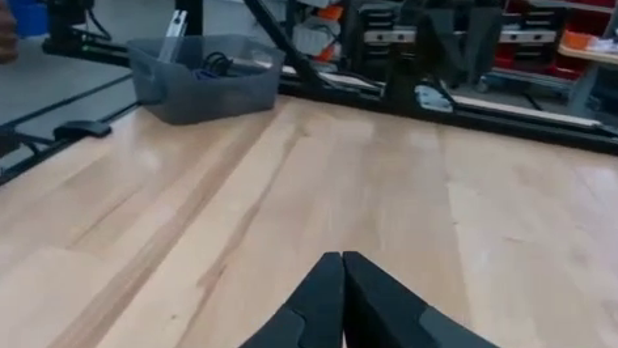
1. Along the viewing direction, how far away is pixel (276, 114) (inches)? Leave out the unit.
24.5
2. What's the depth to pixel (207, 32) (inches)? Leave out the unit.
28.5
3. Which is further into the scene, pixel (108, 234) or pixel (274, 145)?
pixel (274, 145)
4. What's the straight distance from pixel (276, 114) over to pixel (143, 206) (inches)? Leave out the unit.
11.5
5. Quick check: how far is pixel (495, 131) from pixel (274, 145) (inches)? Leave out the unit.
14.2
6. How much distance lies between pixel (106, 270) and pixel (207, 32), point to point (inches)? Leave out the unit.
20.8
